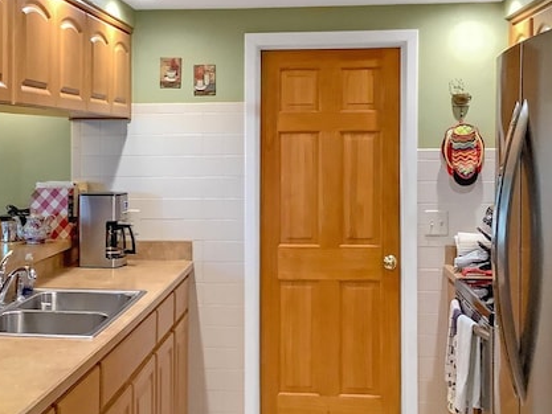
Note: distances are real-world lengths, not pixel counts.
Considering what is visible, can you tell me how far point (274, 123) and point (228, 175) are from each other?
369mm

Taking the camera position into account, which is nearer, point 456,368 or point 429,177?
point 456,368

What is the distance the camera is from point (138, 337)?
2.73 metres

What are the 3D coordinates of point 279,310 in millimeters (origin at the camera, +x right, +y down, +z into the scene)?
(20, 550, 4028)

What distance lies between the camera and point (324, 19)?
12.6ft

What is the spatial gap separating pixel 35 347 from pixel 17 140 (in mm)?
2092

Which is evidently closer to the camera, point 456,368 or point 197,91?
point 456,368

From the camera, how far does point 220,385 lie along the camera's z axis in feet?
13.0

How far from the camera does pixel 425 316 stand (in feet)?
12.7

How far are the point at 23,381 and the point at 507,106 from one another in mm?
1541

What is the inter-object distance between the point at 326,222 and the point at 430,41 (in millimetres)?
1063

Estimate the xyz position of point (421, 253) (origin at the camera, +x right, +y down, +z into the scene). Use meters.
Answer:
(0.73, 0.23, 3.84)

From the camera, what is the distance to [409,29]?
3819 mm

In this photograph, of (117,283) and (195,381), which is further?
(195,381)

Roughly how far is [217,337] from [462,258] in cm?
133

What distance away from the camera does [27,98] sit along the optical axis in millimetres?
2581

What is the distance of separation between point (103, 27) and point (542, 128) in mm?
2191

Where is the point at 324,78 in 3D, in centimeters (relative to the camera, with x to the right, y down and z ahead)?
(25, -67, 394)

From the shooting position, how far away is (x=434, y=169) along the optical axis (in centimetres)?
381

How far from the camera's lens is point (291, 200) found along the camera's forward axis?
157 inches

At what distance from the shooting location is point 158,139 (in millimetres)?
3919
